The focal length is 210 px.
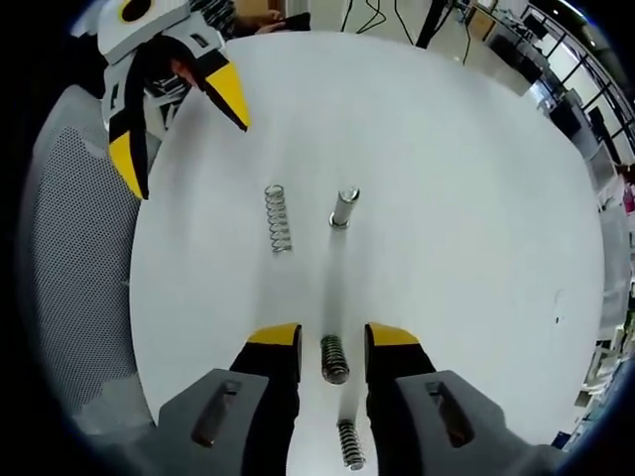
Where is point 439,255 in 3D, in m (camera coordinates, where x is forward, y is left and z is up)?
(0.167, -0.100, -0.018)

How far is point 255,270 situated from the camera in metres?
0.158

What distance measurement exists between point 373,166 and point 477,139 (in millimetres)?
170

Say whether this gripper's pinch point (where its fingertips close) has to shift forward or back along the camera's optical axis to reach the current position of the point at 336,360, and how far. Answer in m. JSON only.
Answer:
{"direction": "back", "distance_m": 0.019}

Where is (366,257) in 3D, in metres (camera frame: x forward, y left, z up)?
(0.164, -0.032, -0.018)

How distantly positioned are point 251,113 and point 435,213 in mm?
215

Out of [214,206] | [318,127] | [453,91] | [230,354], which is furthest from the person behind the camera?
[453,91]

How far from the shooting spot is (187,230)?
16.2cm

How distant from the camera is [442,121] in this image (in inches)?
7.99

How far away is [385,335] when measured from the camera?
0.085 meters

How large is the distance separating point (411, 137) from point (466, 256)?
0.439ft

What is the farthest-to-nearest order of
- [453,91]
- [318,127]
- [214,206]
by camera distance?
[453,91] > [318,127] > [214,206]

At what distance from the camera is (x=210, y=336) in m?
0.144

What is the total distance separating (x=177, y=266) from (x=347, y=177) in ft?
0.573

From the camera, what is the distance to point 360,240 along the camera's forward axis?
16.7cm

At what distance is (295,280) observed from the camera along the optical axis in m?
0.158

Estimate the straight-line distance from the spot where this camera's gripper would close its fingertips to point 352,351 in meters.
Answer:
0.041

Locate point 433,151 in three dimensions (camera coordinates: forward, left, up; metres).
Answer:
(0.191, -0.114, 0.089)

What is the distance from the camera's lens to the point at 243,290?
6.08 inches

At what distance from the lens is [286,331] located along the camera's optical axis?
9.6cm

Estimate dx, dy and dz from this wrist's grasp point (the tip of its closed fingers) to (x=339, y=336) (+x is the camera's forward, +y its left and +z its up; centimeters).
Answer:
(2.4, -0.7, -1.7)

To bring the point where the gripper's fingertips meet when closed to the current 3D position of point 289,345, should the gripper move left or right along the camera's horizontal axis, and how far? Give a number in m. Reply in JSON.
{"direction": "left", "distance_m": 0.021}

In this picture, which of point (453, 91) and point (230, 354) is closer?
point (230, 354)

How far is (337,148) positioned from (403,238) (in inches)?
3.98

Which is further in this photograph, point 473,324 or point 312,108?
point 312,108

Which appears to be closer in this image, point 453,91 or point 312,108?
point 312,108

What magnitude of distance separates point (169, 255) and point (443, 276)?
25.1cm
